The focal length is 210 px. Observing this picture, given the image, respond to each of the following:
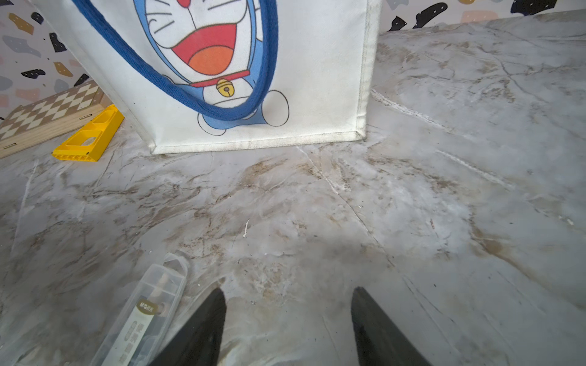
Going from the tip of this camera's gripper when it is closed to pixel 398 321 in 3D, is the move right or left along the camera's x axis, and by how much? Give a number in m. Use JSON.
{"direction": "right", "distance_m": 0.081}

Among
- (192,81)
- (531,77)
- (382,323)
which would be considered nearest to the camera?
(382,323)

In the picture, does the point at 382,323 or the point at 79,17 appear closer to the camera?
the point at 382,323

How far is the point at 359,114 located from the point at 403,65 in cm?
15.2

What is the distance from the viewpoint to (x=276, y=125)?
0.26 meters

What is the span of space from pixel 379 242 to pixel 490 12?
1.503 ft

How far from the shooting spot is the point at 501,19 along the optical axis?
0.33m

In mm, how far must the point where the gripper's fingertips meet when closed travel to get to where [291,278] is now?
92

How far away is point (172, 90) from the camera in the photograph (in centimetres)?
21.4

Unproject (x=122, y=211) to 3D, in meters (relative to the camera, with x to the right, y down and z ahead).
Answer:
(-0.217, 0.037, 0.270)

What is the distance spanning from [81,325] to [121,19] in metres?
0.27

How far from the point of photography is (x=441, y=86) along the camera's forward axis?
276 millimetres

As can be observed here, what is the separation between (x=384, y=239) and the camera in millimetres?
184

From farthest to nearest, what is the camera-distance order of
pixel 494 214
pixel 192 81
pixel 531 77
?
1. pixel 531 77
2. pixel 192 81
3. pixel 494 214

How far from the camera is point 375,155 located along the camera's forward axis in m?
0.24

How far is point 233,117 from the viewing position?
217 mm

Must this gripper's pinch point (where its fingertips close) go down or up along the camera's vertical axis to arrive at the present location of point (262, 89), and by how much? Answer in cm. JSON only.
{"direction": "up", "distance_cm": 12.7}

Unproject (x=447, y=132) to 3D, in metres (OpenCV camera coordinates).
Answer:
(0.181, -0.052, 0.233)

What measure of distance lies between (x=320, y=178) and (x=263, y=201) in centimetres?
6.9

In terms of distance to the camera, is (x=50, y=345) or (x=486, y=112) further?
(x=486, y=112)

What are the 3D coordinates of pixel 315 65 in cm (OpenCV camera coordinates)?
(2.7, -10.6, 20.0)

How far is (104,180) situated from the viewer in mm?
313

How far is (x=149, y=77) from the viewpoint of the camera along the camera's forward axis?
0.20m

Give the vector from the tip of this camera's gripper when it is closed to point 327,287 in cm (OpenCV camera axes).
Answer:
(3.2, 3.2, 7.8)

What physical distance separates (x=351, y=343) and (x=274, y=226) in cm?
11.1

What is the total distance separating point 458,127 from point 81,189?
51.9 centimetres

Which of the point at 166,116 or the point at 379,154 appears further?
the point at 166,116
